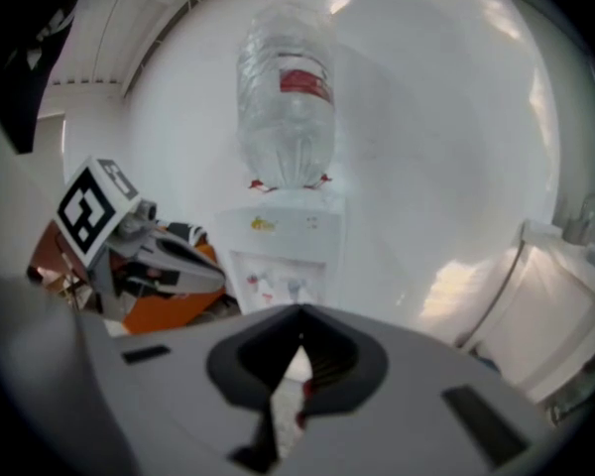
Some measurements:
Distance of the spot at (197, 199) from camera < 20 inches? No
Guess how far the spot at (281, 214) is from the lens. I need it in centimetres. 25.7 centimetres
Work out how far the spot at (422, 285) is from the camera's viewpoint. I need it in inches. 18.9 inches
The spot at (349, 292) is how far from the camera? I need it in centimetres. 62.3 centimetres
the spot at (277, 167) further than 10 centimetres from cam Yes
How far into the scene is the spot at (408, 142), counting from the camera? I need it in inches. 13.4 inches
